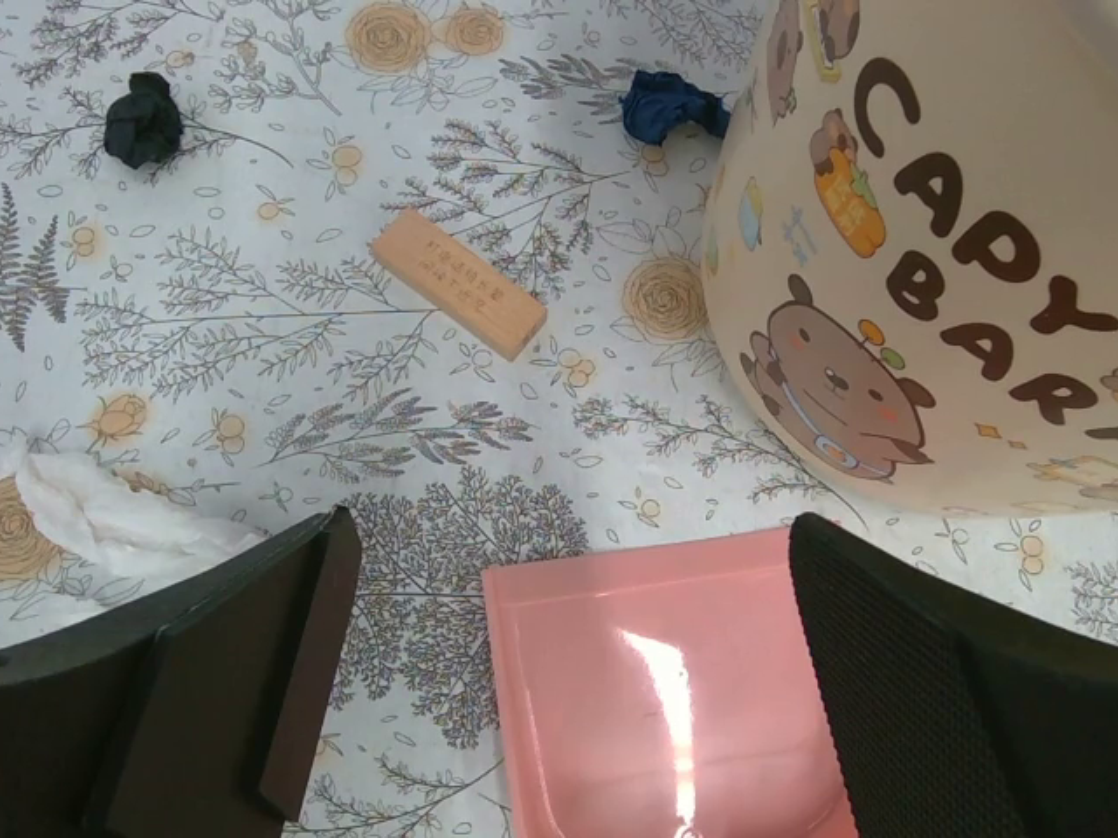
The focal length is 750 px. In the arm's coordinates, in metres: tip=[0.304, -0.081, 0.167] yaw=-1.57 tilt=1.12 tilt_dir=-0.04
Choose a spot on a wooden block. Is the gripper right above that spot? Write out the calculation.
Wooden block: at (444, 271)
Going straight down, the gripper lands at: (547, 568)
Offset right in the image ≈ -0.045 m
Offset up in the image ≈ 0.121 m
Image right, in the arm's axes = (cos(yaw), sin(yaw)) = (cos(-1.57), sin(-1.57)) = (0.001, -1.000)
Image up, in the arm's axes = (-sin(yaw), cos(yaw)) = (1.000, 0.001)
Move = offset right · image right + offset up · image up = -0.045 · (0.001, -1.000) + 0.121 · (1.000, 0.001) = (0.121, 0.045) m
Target = tip + move = (0.304, -0.081) + (0.121, 0.045) = (0.425, -0.036) m
Length of the move = √(0.121² + 0.045²) = 0.129 m
Lined up (within 0.02 m)? 0.129 ≥ 0.02, so no
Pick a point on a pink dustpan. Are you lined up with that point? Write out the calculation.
Pink dustpan: at (661, 711)
Going straight down, the gripper lands at: (547, 568)
Offset right in the image ≈ 0.044 m
Offset up in the image ≈ -0.054 m
Image right, in the arm's axes = (cos(yaw), sin(yaw)) = (cos(-1.57), sin(-1.57)) = (0.001, -1.000)
Image up, in the arm's axes = (-sin(yaw), cos(yaw)) = (1.000, 0.001)
Move = offset right · image right + offset up · image up = 0.044 · (0.001, -1.000) + (-0.054) · (1.000, 0.001) = (-0.054, -0.044) m
Target = tip + move = (0.304, -0.081) + (-0.054, -0.044) = (0.250, -0.125) m
Length of the move = √((-0.054)² + (-0.044)²) = 0.070 m
Lined up (within 0.02 m)? 0.070 ≥ 0.02, so no
